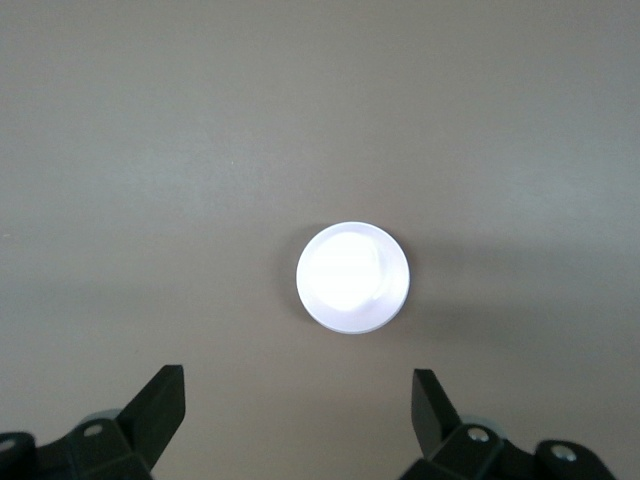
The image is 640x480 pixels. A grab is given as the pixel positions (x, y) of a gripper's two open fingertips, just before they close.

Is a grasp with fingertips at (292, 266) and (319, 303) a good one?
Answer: No

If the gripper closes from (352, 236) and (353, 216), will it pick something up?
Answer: Yes

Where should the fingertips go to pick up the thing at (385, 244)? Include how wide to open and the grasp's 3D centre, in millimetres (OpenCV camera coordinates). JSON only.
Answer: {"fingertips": [[283, 289], [329, 280]], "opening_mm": 54, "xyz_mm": [-19, 48, 454]}

